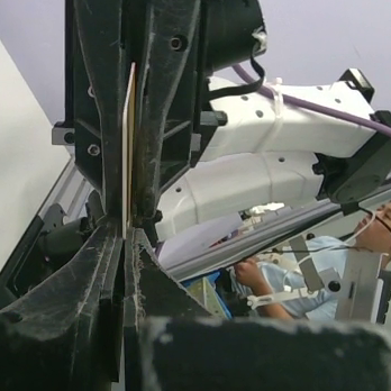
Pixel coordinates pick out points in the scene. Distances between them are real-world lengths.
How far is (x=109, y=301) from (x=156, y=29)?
13.3 centimetres

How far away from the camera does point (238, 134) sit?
15.01 inches

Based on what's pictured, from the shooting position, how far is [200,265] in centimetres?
87.5

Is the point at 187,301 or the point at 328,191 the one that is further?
the point at 328,191

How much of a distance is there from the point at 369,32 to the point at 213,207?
0.492 m

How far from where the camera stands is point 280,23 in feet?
2.454

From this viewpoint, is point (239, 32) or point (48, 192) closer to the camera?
point (239, 32)

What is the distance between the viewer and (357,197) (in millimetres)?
515

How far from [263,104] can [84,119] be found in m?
0.222

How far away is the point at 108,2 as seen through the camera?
0.185 metres

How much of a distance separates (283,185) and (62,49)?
444 mm

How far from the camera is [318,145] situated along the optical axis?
0.439 m

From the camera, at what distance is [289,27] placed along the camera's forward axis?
0.752 m

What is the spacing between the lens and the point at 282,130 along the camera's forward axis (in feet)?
1.337

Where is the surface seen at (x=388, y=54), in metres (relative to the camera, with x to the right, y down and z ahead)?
(0.331, -0.245, 0.799)

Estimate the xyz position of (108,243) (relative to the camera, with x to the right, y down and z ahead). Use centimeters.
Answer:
(-2.4, 1.3, 12.0)

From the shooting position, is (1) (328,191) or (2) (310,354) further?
(1) (328,191)

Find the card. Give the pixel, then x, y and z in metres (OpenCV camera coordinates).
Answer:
(130, 125), at (-0.025, -0.027, 0.169)
